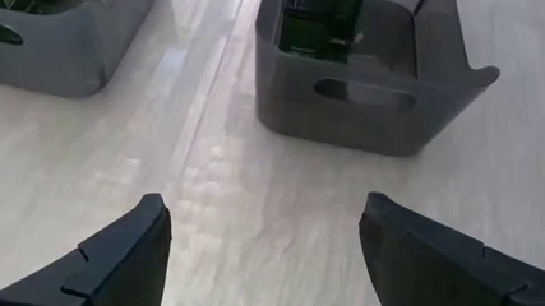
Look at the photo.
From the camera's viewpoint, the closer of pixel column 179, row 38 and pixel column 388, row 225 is pixel column 388, row 225.
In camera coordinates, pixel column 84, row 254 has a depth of 68 millimetres.
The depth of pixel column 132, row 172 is 266 millimetres.
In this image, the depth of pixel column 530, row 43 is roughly 393 millimetres.
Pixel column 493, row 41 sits 389 millimetres from the camera.
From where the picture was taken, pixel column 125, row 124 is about 287 millimetres away.
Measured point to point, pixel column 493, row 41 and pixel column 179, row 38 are 279 millimetres apart.
